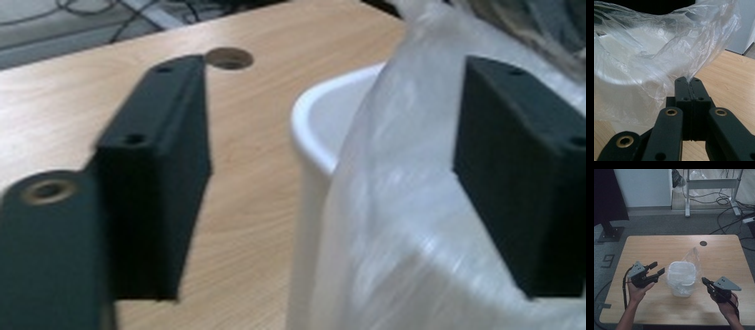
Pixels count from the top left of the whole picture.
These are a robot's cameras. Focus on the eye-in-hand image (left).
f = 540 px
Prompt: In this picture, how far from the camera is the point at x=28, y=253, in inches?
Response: 2.5 inches

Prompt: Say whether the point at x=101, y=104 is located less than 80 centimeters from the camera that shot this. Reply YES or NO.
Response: YES

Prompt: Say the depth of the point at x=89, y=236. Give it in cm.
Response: 6.6 centimeters

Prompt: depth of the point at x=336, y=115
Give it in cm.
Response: 20.7 centimeters

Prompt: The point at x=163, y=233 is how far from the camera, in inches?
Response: 3.2 inches

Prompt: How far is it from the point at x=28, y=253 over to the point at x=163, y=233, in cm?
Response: 2.1 centimeters

